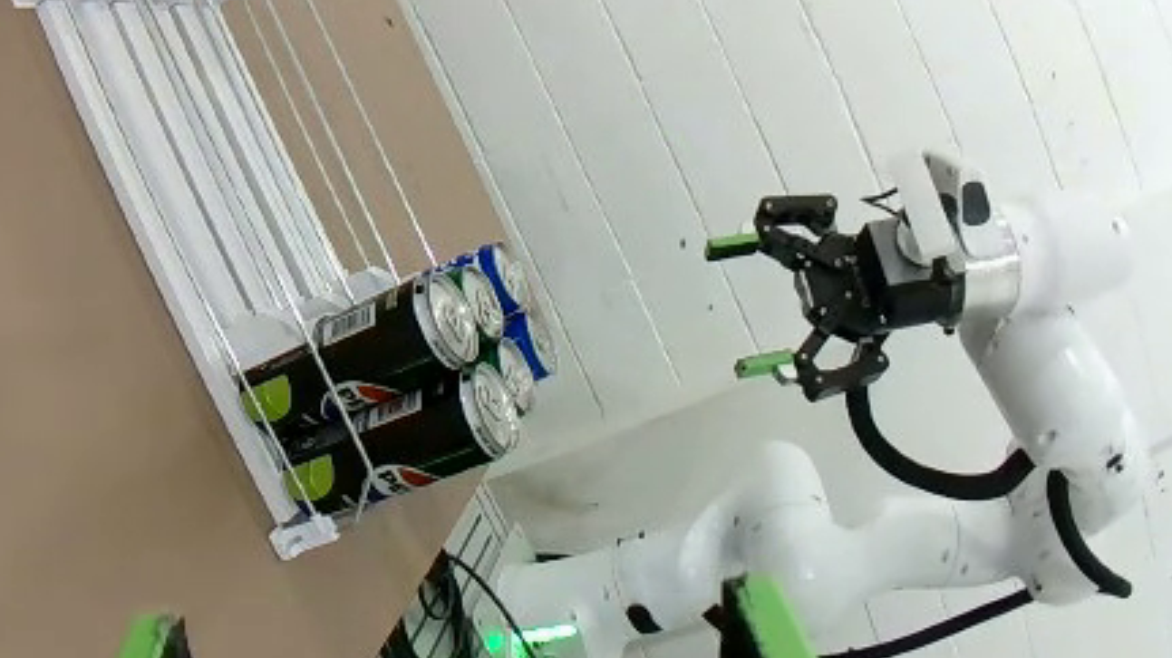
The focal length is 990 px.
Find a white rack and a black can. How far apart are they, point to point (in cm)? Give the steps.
White rack: pixel (232, 237), depth ≈ 62.8 cm
Black can: pixel (450, 428), depth ≈ 52.9 cm
Gap in the image plane ≈ 18.3 cm
Depth gap = 62.8 − 52.9 = 9.9 cm
Distance = √(gap in the image plane² + depth gap²) = √(18.3² + 9.9²) = 20.8 cm
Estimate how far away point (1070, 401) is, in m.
0.67
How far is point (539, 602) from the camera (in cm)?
109.5
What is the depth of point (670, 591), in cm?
104.7
